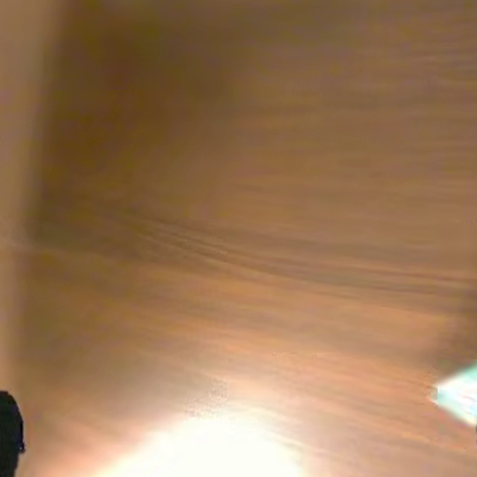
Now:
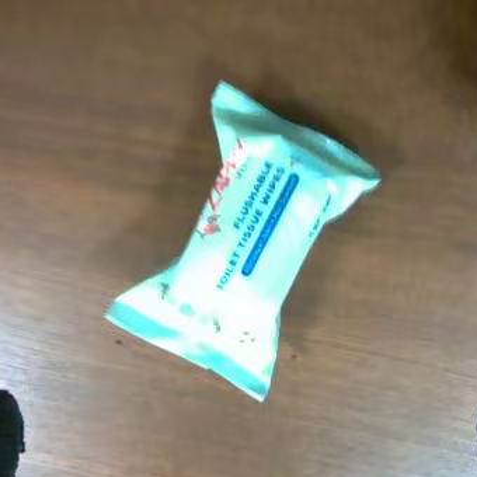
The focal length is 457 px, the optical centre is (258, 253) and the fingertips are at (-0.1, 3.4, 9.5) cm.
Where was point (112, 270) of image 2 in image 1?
[428, 366]
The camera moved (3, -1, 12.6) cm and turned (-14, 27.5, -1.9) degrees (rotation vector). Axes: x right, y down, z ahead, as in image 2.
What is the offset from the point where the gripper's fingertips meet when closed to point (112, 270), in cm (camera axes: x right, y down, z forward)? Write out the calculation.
Same point in image 1: (428, 366)
Lens distortion: small
Corrected for the turn = (428, 366) rotated by (14, -27.5, 1.9) degrees = (197, 249)
Parallax in x = 197 − 112 = 85 px
Pixels from centre = 197 − 258 = -61 px
Depth = (focal length × move right − pixels from centre × move ahead) ÷ parallax = (457 × 3 − (-61) × 12.6) ÷ 85 = (1371 − (-768.6)) ÷ 85 = 2139.6 ÷ 85 = 25.2 cm
Right of the camera = (x − centre x) × depth ÷ focal length = (112 − 258) × 25.2 ÷ 457 = -8.1 cm
Down from the camera = (y − centre y) × depth ÷ focal length = (270 − 253) × 25.2 ÷ 457 = 0.9 cm
From the fingertips = (right, down, depth) − fingertips = (-8.1, 0.9, 25.2) − (-0.1, 3.4, 9.5) = (-8.0, -2.5, 15.7) cm
Between the fingers? no
